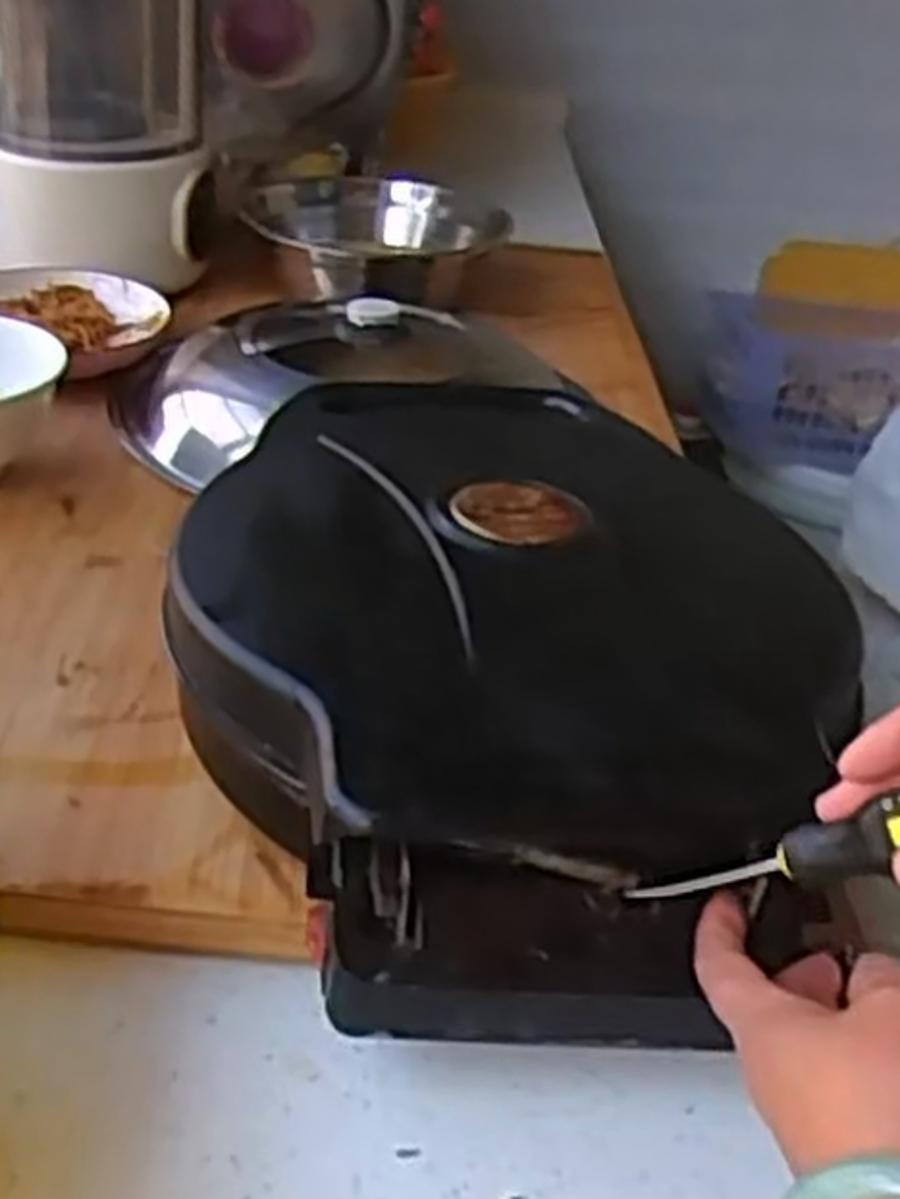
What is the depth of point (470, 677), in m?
0.556
